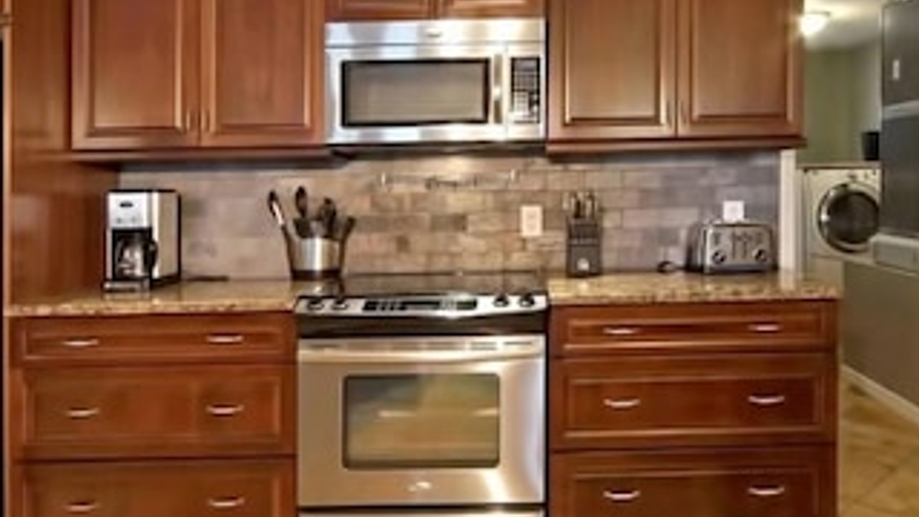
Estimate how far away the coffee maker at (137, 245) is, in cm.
290.4
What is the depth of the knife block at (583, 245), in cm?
301.4
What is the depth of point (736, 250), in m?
2.98
